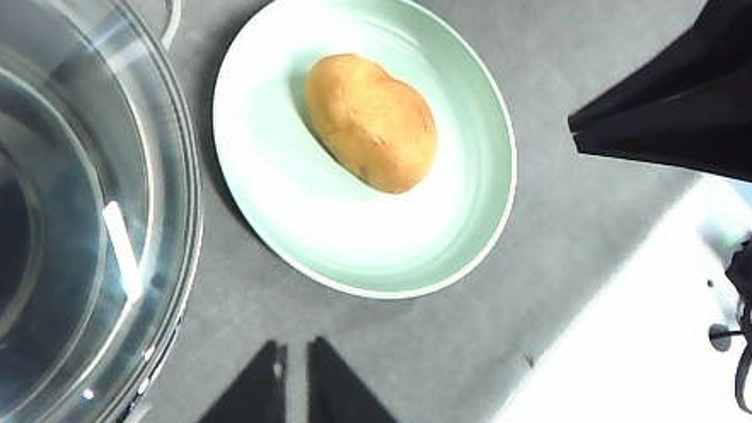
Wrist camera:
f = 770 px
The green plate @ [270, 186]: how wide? 20.2cm
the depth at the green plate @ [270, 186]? 46.7cm
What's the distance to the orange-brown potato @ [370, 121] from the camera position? 44.9cm
